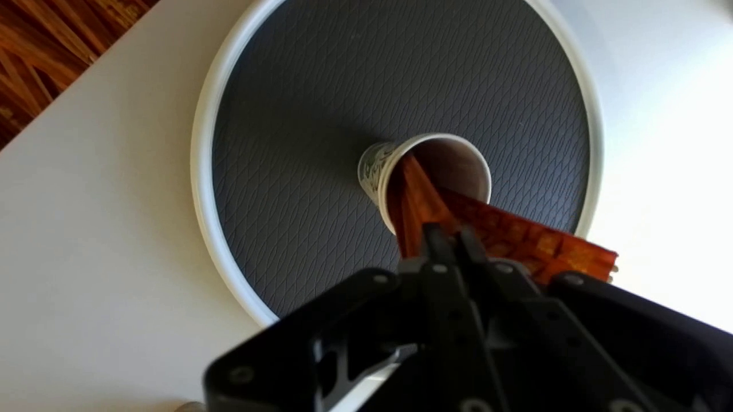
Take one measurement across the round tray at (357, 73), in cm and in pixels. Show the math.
True size ≈ 43.3 cm
Edges: (192, 183), (587, 71)
Size in the image = √((587 − 192)² + (183 − 71)²) = 411 px
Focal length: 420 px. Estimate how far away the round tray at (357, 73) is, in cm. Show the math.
Depth = focal length × true size / size in the image = 420 × 43.3 / 411 = 44.2 cm
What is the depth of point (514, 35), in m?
0.449
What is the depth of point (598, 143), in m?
0.492
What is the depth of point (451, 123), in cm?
44.3
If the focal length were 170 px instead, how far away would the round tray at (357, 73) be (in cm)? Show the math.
Depth = focal length × true size / size in the image = 170 × 43.3 / 411 = 17.9 cm
